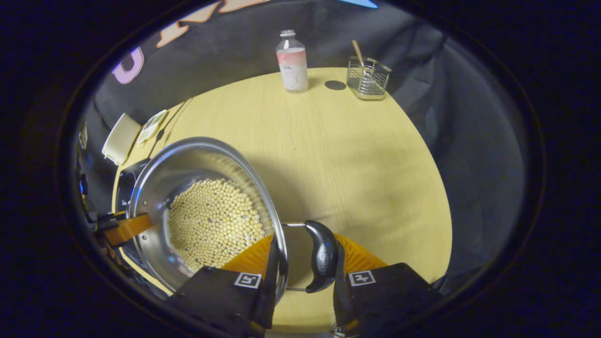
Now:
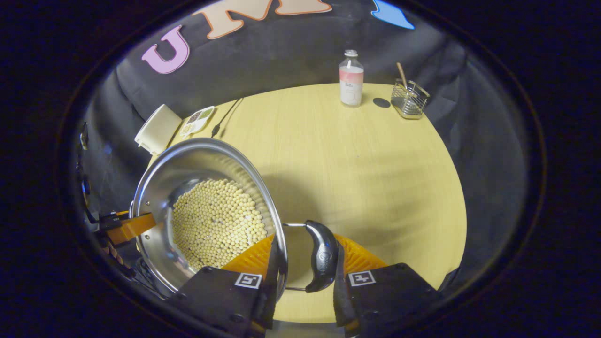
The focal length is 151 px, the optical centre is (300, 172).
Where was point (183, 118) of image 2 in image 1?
[142, 125]
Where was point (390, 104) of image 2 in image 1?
[346, 86]
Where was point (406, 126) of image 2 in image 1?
[366, 109]
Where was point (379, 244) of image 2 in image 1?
hidden
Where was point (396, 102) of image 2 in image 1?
[352, 83]
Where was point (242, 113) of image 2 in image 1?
[188, 114]
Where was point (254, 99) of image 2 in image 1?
[201, 98]
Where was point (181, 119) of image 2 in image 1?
[140, 126]
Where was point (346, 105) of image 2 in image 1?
[290, 92]
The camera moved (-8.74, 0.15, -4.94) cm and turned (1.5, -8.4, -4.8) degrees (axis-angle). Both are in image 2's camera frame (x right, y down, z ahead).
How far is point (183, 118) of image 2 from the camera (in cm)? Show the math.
Same point in image 1: (142, 125)
Lens distortion: too large to triangulate
Estimated depth ~ 50.8 cm
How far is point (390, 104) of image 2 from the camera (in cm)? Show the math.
Same point in image 1: (346, 86)
Lens distortion: too large to triangulate
Estimated depth ~ 35.4 cm
